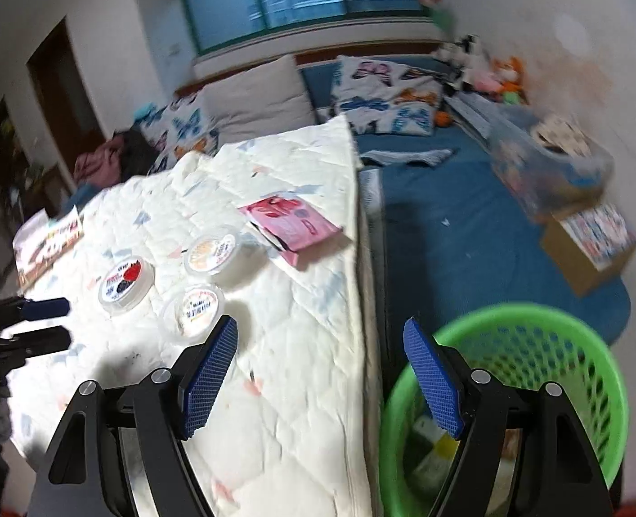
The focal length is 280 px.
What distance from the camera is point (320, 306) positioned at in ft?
0.791

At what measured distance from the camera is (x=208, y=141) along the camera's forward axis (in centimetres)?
147.3

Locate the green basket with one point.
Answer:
(597, 362)

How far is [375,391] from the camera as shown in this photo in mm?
191

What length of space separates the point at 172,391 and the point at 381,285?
596 mm

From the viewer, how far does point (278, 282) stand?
0.889ft

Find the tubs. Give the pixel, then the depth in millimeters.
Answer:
(126, 282), 289 millimeters

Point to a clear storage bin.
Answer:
[548,169]

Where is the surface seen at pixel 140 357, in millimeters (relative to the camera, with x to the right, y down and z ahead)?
(-184, 105, 232)

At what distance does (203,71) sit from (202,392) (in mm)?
2588

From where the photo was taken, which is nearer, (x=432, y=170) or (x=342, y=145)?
(x=342, y=145)

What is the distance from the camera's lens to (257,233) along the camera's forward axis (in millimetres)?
335

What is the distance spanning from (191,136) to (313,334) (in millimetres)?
1648

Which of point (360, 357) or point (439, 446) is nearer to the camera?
point (360, 357)

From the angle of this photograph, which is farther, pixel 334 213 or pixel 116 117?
pixel 116 117

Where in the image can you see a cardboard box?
(593,245)

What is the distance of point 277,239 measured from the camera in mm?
269

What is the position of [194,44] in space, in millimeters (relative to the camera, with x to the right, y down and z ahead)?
(-1104, -1881, 1734)

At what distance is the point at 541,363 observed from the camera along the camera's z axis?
237mm

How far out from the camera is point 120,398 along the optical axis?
6.3 cm

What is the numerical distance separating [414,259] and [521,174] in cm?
44.2
